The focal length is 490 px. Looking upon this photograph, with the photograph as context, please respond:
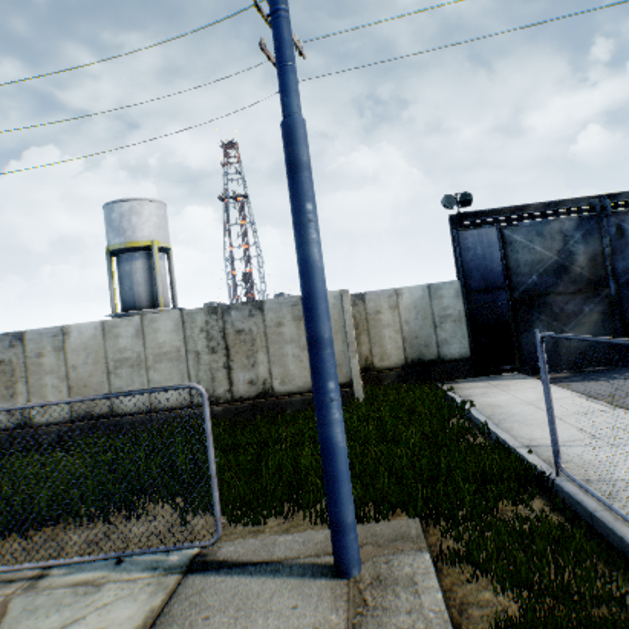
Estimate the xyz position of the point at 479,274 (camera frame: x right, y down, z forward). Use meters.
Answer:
(6.15, -1.51, 17.65)

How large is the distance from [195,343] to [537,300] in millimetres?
12179

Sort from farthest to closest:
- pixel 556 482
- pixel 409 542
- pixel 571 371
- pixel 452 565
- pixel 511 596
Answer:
pixel 571 371
pixel 556 482
pixel 409 542
pixel 452 565
pixel 511 596

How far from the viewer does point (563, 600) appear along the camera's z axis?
4.47 meters

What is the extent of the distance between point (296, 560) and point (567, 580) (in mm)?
2945

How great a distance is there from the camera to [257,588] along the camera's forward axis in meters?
5.50

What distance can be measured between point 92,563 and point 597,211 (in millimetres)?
18272

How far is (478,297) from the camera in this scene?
57.9 feet

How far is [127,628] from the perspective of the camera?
5163 mm

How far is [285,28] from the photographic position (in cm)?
551

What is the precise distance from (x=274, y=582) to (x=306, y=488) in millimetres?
2480

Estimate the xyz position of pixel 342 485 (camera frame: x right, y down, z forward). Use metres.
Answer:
(0.32, 1.84, 5.41)

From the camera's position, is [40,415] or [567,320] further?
[567,320]

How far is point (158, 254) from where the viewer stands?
33955 millimetres

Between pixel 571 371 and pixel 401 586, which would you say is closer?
pixel 401 586

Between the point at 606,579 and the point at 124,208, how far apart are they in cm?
3396

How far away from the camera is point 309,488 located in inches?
326

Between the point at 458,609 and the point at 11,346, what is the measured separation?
1525 cm

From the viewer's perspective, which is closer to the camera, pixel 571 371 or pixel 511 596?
pixel 511 596

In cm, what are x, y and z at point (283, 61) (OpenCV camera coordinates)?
(-34, -291, 550)

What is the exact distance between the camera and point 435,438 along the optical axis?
9.55 m

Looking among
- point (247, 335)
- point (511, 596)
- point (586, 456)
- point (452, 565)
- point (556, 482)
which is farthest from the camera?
point (247, 335)

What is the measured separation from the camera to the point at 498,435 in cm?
991
